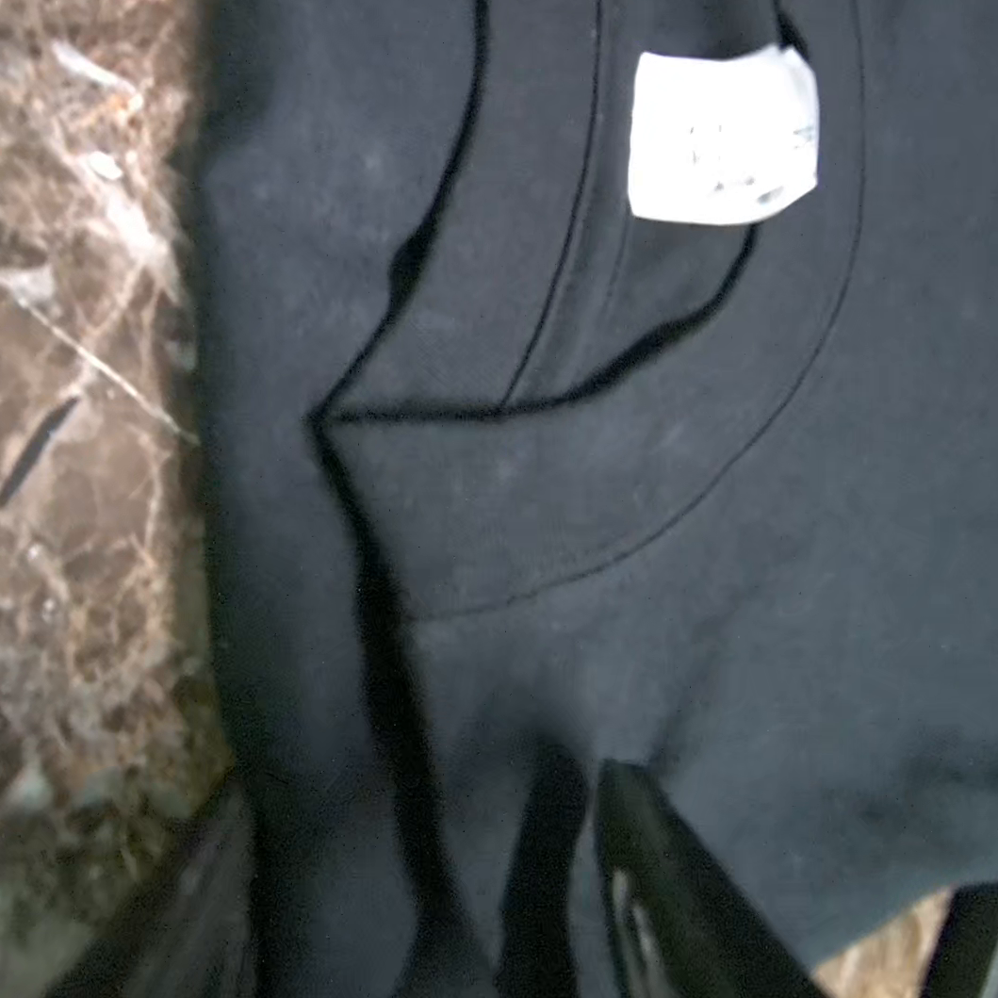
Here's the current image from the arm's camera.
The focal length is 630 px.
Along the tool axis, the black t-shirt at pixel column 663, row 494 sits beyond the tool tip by 2.5 cm.
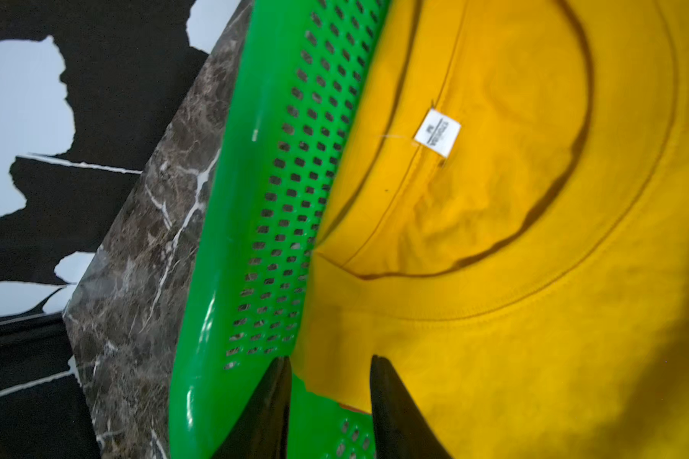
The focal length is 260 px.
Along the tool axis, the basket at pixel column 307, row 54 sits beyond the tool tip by 7.1 cm.
